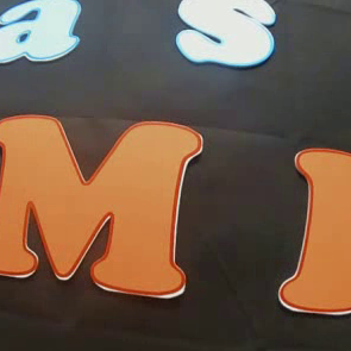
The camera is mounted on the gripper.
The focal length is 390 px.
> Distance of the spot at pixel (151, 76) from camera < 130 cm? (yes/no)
yes
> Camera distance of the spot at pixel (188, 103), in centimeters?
60.0
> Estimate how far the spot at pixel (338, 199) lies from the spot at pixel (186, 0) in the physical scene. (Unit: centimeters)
48.4
